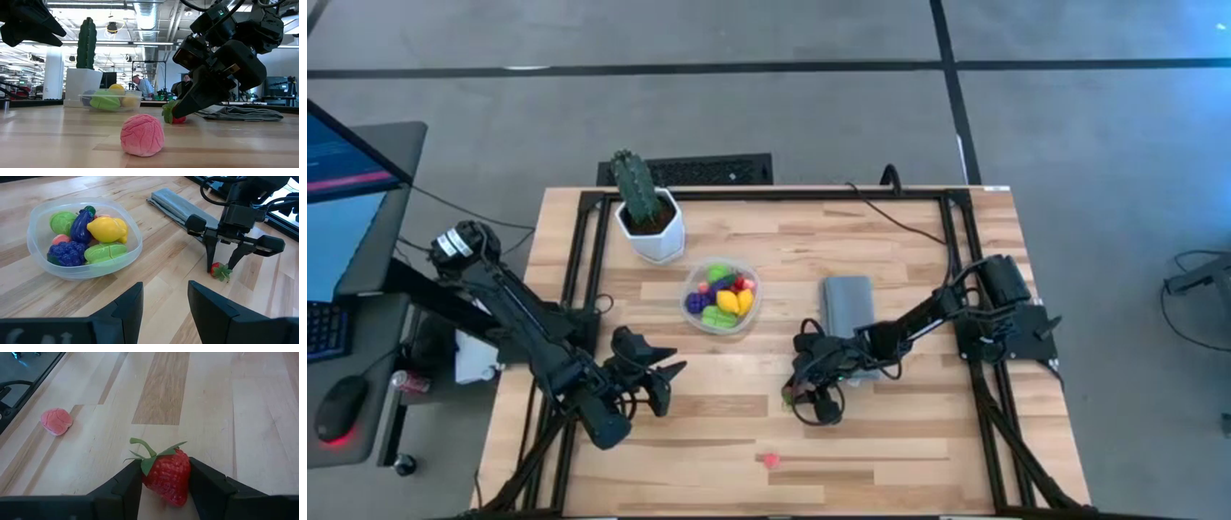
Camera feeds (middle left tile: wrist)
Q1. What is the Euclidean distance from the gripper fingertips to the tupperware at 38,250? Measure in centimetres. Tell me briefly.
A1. Right now, the tupperware at 38,250 is 20.2 centimetres from the gripper tips.

